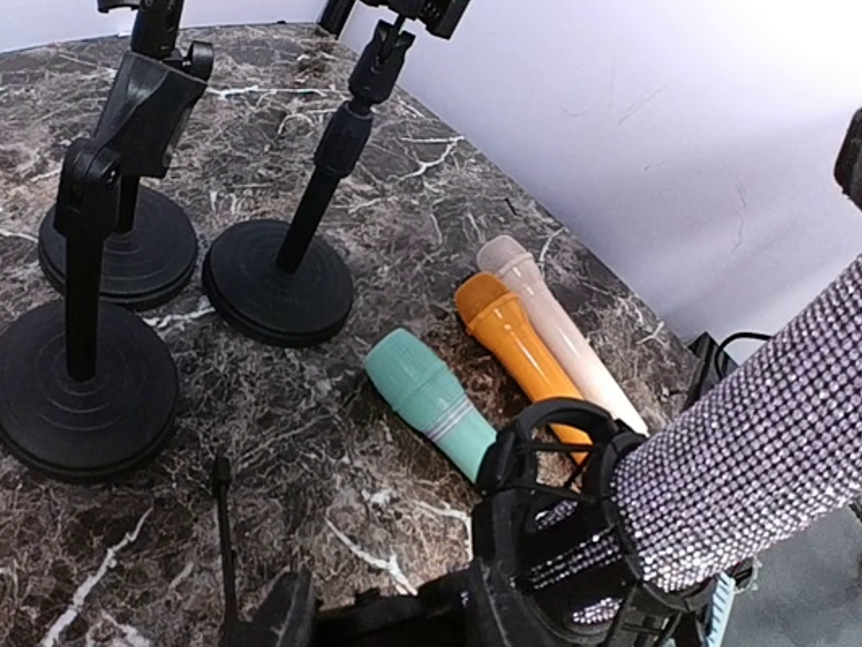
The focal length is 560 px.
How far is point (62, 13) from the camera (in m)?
0.48
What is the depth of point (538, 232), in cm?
61.1
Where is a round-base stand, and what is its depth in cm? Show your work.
Location: (297, 308)
Edges: (207, 254), (347, 314)
Size in the image = sqrt((347 - 207)^2 + (314 - 254)^2) = 152 px
Physical size: about 10.5 cm
Distance = focal length * physical size / size in the image = 560 * 10.5 / 152 = 38.7 cm
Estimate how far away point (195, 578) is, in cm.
24.2
